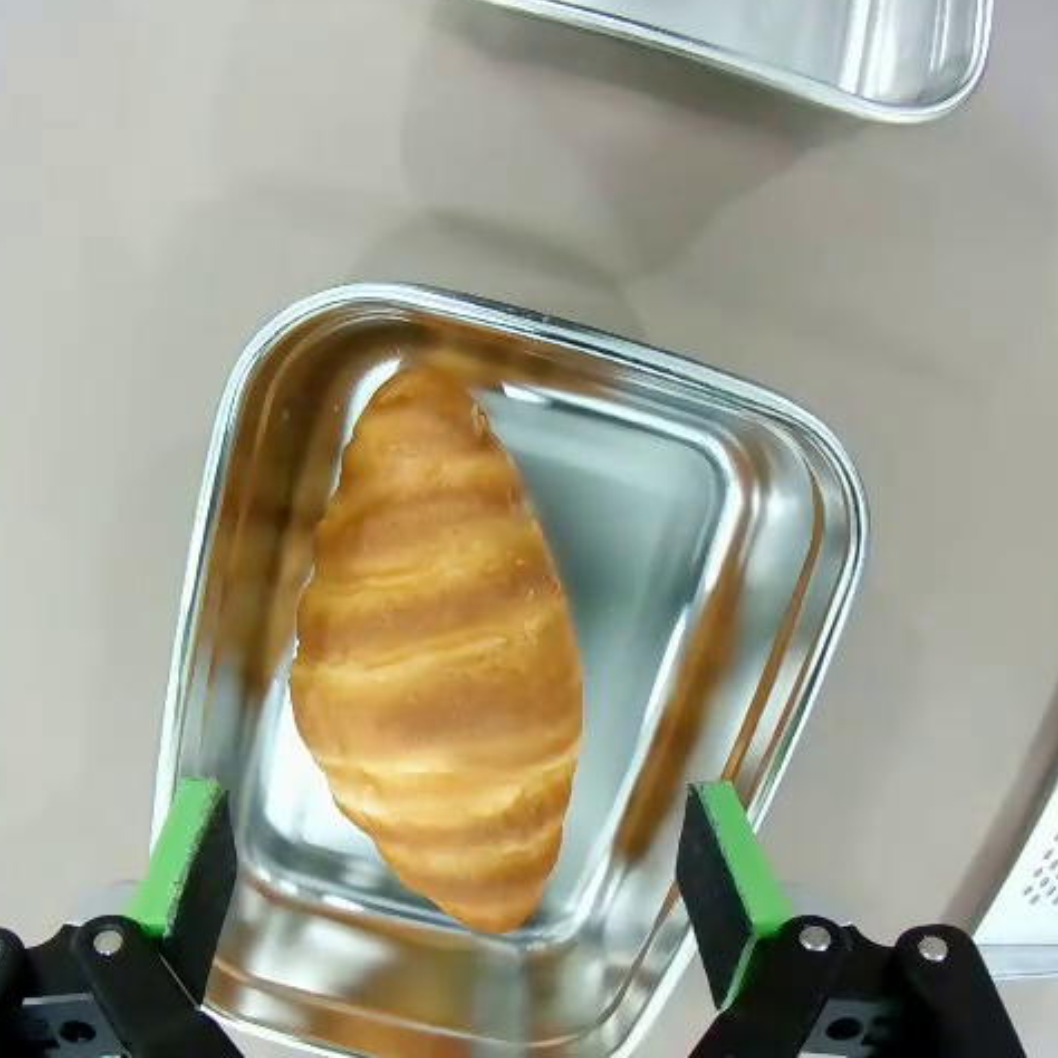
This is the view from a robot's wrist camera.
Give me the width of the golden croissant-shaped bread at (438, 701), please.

6.3 centimeters

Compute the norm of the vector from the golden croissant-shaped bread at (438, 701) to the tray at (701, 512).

8.0 centimeters

